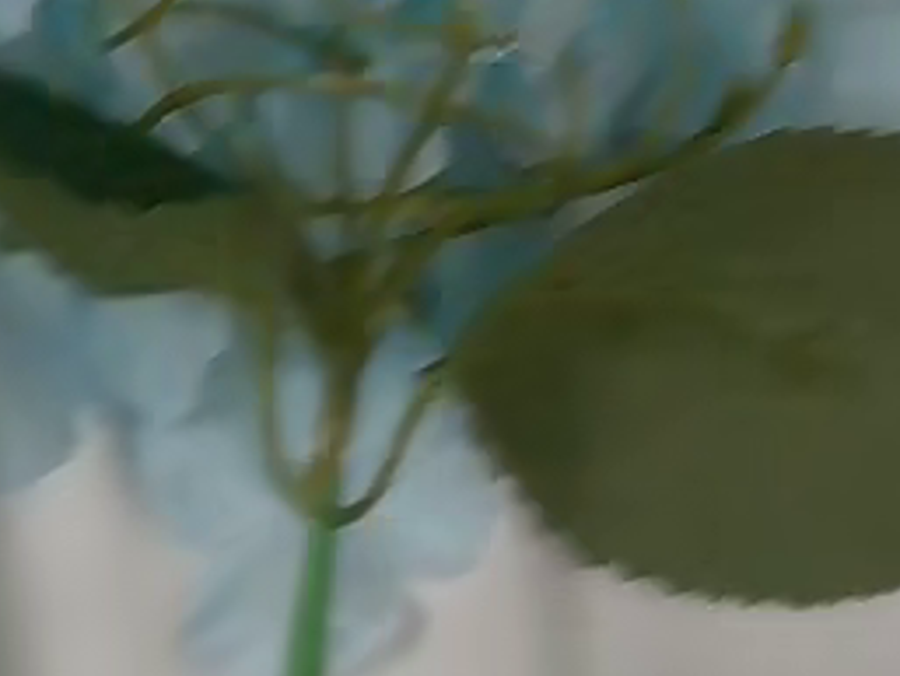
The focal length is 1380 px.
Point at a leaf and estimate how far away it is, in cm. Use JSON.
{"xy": [814, 366], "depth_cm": 22.8}
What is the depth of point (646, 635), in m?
0.230
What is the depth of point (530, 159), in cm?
22.5
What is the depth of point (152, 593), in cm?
23.9
